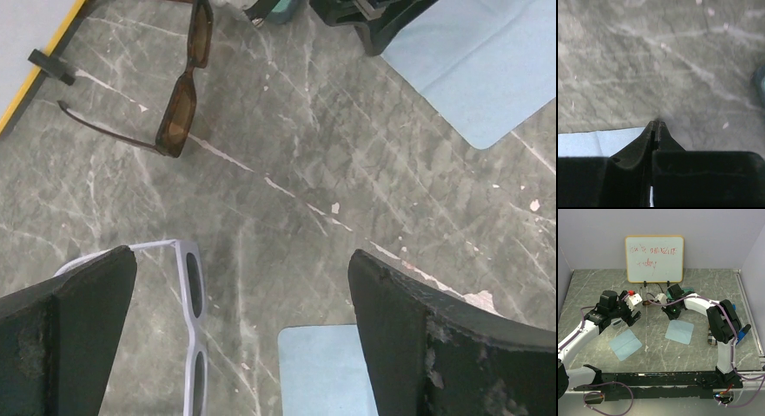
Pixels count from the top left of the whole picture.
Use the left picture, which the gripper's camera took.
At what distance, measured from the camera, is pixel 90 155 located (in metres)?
0.35

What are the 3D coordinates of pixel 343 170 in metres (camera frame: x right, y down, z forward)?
(0.052, -0.030, 0.307)

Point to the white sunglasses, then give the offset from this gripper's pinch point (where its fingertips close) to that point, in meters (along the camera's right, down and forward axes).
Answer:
[192, 347], offset (-0.047, 0.083, 0.119)

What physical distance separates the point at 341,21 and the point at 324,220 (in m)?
0.14

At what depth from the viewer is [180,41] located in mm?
350

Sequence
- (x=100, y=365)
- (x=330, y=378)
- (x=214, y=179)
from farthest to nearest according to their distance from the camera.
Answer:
(x=214, y=179), (x=330, y=378), (x=100, y=365)

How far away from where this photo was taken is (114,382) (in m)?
0.31

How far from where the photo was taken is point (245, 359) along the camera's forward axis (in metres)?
0.30

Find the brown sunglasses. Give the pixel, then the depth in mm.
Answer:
(181, 104), 308 mm

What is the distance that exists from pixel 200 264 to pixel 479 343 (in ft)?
0.87

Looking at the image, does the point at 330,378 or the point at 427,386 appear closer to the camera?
the point at 427,386

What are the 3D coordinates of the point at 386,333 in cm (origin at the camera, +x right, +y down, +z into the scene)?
(3.1, 3.6, 10.8)

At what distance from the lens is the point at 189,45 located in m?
0.30

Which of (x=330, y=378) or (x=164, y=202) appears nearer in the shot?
(x=330, y=378)

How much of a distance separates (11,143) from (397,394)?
1.369 ft

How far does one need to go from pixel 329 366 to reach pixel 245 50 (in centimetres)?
27.6

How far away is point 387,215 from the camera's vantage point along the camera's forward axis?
11.68 inches

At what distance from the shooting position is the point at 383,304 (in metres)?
0.11

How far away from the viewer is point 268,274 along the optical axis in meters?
0.30
